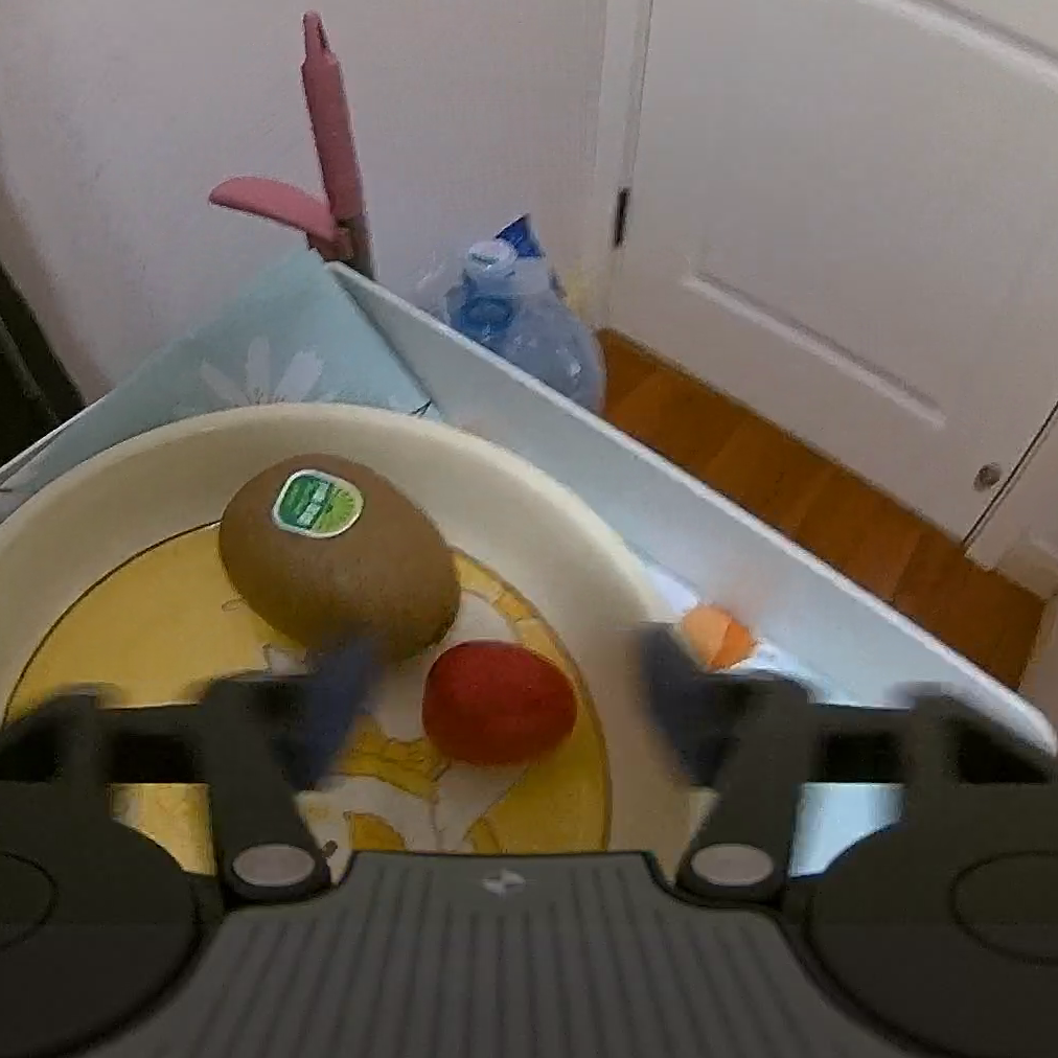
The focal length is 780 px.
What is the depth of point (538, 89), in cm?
102.4
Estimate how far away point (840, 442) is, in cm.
122.9
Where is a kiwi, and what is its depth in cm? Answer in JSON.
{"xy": [329, 550], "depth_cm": 17.9}
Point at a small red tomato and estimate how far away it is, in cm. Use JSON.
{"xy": [498, 706], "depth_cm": 16.8}
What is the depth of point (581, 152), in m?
1.19
